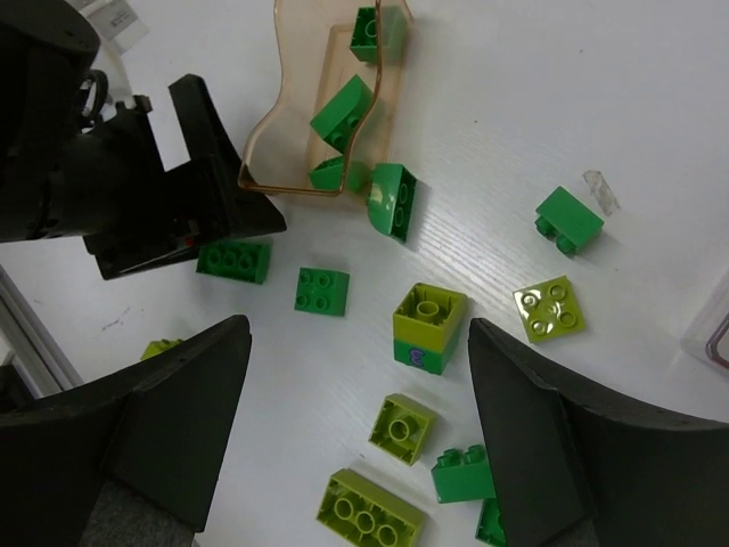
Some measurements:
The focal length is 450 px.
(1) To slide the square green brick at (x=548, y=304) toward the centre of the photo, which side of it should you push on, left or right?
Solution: right
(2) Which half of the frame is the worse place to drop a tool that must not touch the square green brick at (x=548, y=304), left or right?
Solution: right
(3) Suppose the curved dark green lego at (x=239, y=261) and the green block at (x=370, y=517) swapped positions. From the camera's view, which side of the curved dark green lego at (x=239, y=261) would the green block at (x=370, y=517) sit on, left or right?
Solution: left
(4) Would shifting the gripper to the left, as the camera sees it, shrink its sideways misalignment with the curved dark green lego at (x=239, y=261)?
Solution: yes
